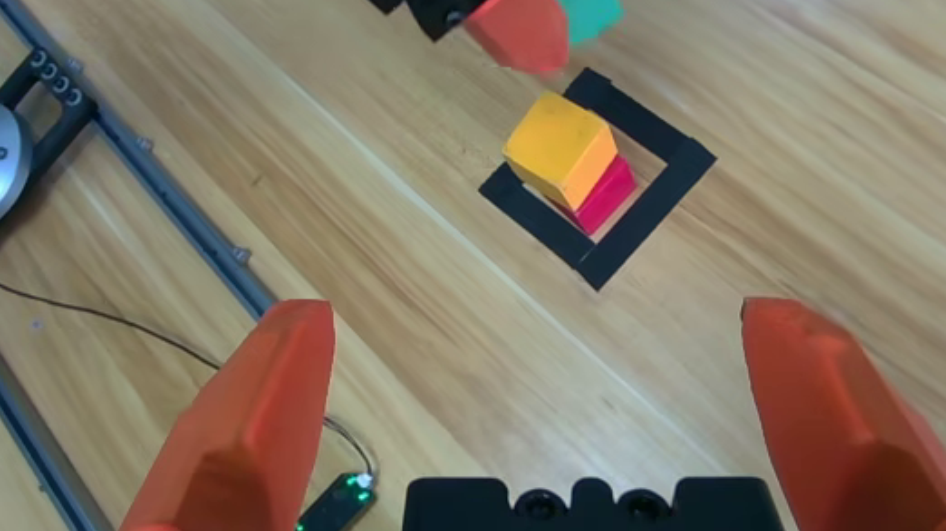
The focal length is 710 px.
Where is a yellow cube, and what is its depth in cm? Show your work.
Pixel: (560, 147)
Edges: (522, 122), (601, 177)
Size in pixels = √((601 − 522)² + (177 − 122)²) = 96 px
Real size ≈ 4.9 cm
Distance = focal length × real size ÷ size in pixels = 710 × 4.9 ÷ 96 = 36.2 cm
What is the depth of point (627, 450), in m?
0.384
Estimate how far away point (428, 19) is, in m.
0.212
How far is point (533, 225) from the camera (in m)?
0.430
